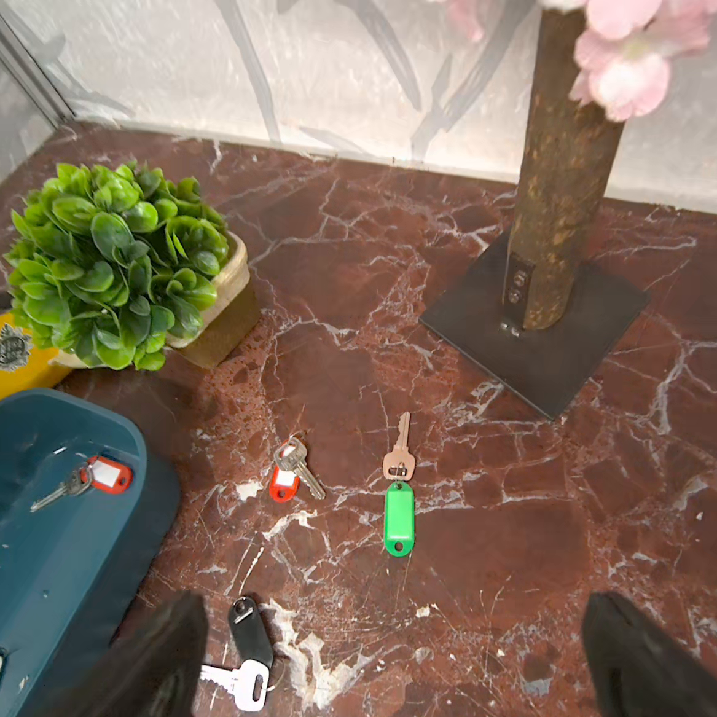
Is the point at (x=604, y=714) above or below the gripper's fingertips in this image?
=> Below.
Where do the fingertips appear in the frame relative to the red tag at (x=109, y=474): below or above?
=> Below.
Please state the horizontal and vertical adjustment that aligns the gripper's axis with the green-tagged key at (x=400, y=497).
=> Right 0.1 inches, then down 5.1 inches.
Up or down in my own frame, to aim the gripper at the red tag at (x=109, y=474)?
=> Down.
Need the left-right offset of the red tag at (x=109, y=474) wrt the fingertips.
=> Left 9.3 inches.
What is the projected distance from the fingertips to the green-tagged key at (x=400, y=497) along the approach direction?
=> 6.9 inches.
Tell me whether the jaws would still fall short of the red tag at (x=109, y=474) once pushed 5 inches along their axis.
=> Yes.
